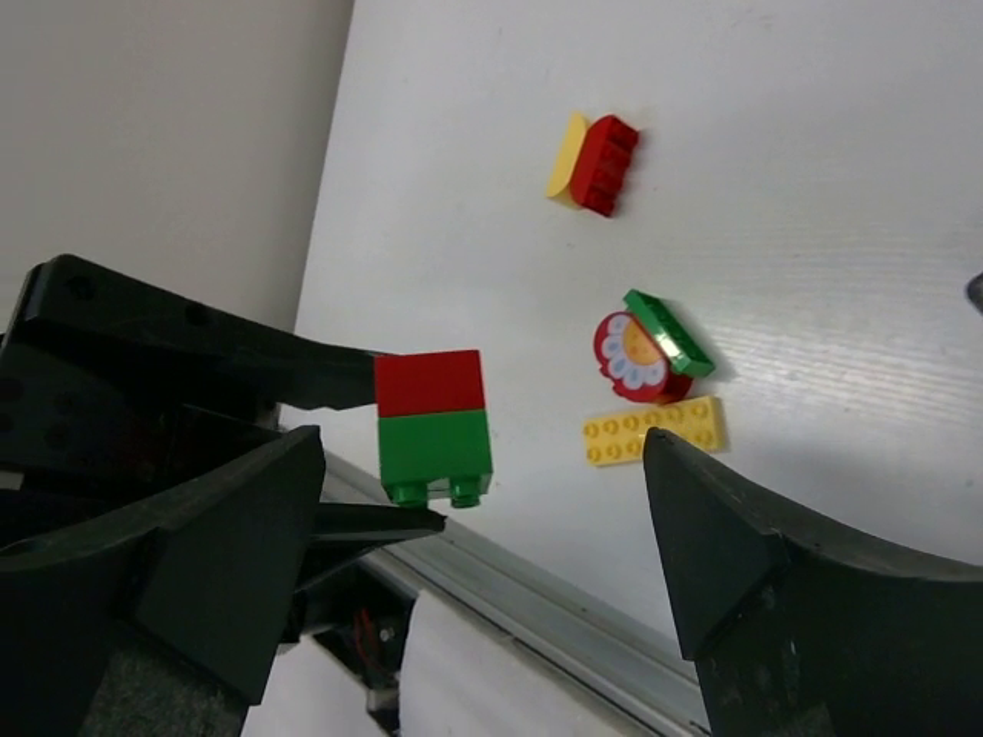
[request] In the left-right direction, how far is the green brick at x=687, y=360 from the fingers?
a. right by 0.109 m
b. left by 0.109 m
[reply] a
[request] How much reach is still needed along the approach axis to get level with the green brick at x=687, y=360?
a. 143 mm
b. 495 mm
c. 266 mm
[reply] a
